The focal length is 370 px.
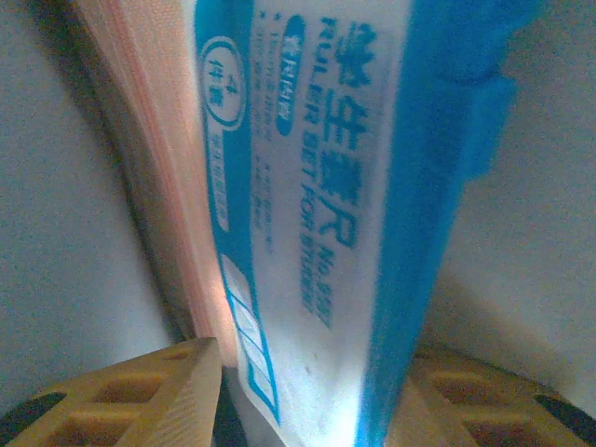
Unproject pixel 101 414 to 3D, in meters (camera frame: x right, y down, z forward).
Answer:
(-0.032, 0.031, 0.059)

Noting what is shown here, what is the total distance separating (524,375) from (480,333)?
1.0cm

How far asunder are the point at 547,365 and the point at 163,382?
0.07 meters

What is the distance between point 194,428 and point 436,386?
0.05 meters

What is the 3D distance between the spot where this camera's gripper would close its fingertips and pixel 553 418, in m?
0.05

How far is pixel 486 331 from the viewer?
0.07m

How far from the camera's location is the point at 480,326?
7.1cm

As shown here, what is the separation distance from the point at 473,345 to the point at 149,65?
102 millimetres

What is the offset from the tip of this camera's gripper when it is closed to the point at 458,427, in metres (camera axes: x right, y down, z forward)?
(0.024, -0.003, -0.039)

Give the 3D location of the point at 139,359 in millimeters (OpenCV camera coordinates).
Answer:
(-33, 29, 77)

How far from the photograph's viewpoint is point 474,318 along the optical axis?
7.1cm

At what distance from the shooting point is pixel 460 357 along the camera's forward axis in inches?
3.05

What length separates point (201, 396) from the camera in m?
0.08

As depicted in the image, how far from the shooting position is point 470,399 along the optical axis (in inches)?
2.82

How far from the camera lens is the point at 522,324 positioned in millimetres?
64

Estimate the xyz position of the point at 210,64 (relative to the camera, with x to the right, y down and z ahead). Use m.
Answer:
(-0.018, -0.034, 0.079)

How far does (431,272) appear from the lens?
0.06 m

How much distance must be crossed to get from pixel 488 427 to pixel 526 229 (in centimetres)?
3.3

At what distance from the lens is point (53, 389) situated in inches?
2.60
